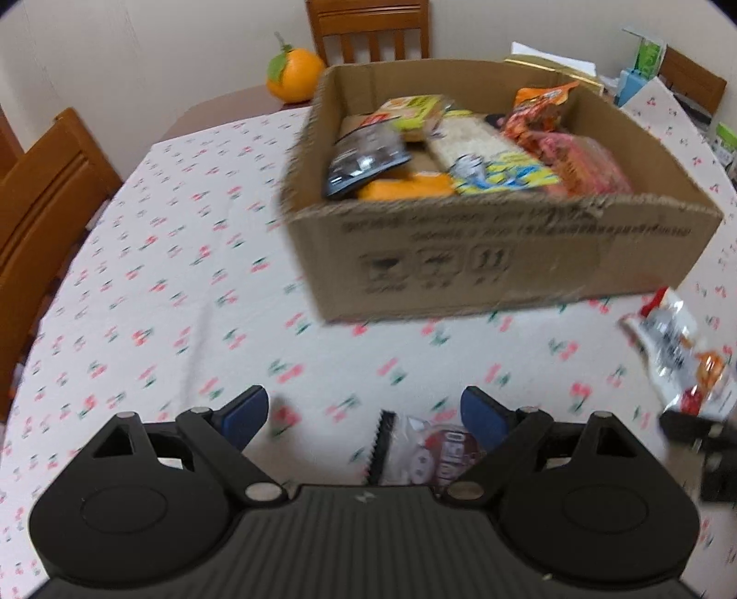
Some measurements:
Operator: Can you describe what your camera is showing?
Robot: My black gripper is over a table covered with a white cloth patterned in red and green, where a packet lies near my fingers and an open cardboard box full of colourful packets stands behind it.
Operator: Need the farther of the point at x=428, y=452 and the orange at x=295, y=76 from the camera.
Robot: orange
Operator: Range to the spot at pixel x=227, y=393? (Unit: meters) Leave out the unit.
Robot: 0.171
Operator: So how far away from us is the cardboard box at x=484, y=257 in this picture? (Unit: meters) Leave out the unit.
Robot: 0.144
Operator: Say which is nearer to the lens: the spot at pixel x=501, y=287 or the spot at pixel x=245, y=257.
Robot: spot at pixel x=501, y=287
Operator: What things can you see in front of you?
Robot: I can see an open cardboard box of packets, a few loose packets, an orange fruit, wooden chairs and a table with a patterned cloth.
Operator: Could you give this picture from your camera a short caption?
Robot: A robot gripper near a small packet on a table, with a cardboard box of packaged goods behind.
